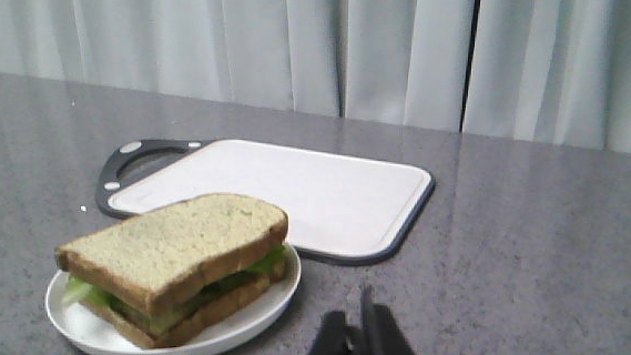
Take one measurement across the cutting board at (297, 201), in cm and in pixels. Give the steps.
True size ≈ 35.8 cm
Edge pixels: (101, 172), (412, 219)
Apparent size = sqrt((412 - 101)^2 + (219 - 172)^2) = 315 px
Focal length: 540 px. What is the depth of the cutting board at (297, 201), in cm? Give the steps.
Depth = focal length * true size / apparent size = 540 * 35.8 / 315 = 61.4 cm
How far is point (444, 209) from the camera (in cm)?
58.7
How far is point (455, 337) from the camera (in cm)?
39.4
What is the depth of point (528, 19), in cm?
75.0
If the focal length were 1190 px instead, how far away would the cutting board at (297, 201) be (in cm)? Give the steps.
Depth = focal length * true size / apparent size = 1190 * 35.8 / 315 = 135.2 cm
